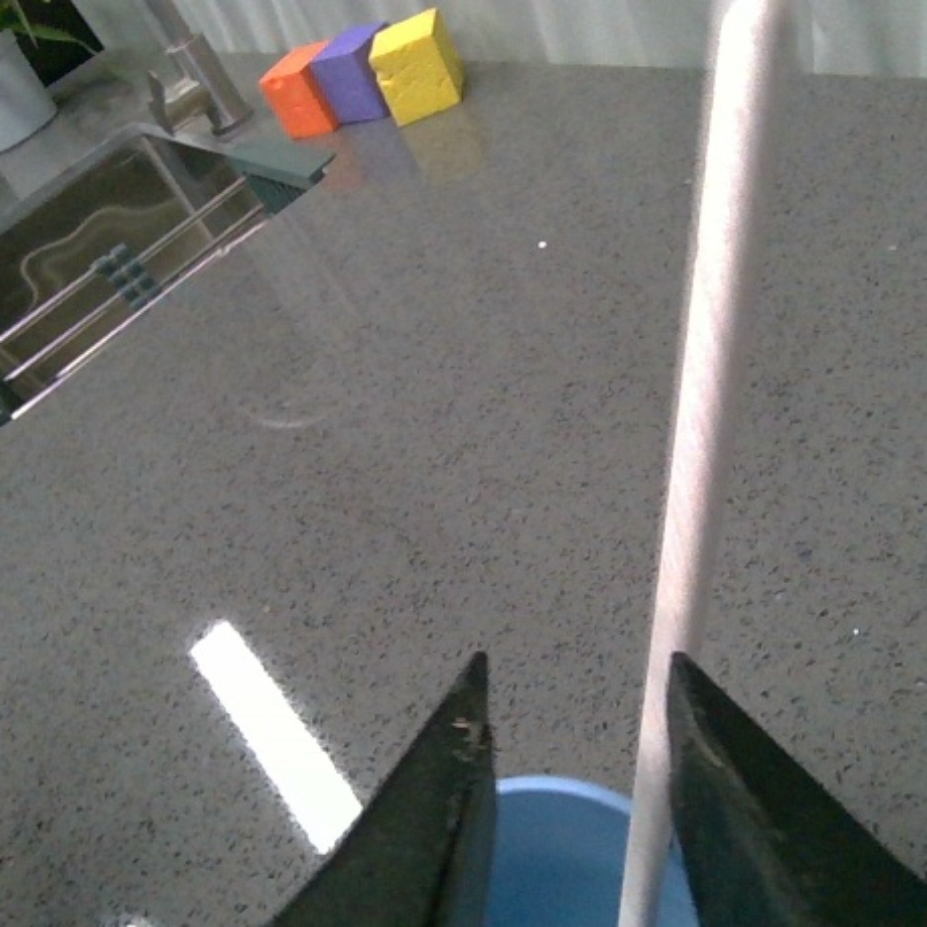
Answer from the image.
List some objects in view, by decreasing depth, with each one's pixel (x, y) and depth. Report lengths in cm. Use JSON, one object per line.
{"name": "metal faucet", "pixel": [202, 87], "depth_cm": 87.5}
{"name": "orange block", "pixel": [289, 87], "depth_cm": 74.5}
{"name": "purple block", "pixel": [343, 71], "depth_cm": 71.2}
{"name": "yellow block", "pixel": [416, 63], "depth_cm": 66.7}

